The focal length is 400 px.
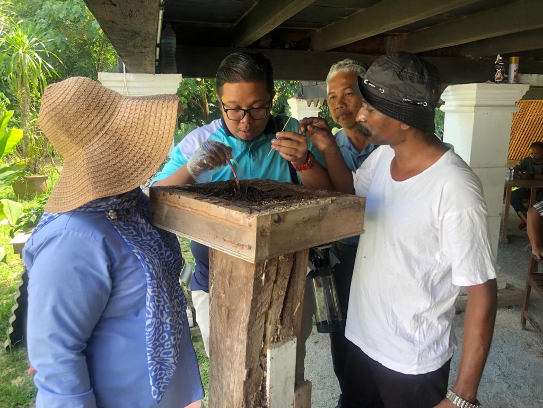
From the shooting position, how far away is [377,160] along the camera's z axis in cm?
172

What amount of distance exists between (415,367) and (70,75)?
52.5ft

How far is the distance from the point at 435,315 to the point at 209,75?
287 cm

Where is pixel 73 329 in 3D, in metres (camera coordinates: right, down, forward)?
(-0.52, 0.33, 1.05)

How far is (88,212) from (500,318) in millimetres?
4230

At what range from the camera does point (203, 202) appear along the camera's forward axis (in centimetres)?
110

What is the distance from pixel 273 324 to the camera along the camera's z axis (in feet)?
4.10

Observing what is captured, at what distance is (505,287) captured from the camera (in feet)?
14.6

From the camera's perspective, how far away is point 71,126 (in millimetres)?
1076

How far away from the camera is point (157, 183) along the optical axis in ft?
5.58

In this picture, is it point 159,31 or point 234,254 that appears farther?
point 159,31

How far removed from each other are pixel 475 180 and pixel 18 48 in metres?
9.24

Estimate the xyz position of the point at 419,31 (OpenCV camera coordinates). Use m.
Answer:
(1.32, -1.53, 3.57)

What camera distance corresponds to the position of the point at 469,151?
158 inches

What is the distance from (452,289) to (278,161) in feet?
2.96

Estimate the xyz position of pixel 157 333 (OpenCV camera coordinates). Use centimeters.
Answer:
(-33, 38, 117)

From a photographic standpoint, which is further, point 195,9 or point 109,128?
point 195,9

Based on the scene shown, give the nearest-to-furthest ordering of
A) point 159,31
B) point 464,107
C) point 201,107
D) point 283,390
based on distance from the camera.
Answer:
point 283,390 → point 159,31 → point 464,107 → point 201,107

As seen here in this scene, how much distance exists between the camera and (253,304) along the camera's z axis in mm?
1159

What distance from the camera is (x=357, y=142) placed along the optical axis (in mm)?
2248

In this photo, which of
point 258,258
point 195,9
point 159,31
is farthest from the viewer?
point 195,9

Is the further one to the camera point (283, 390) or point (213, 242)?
point (283, 390)

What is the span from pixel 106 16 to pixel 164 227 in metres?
0.90
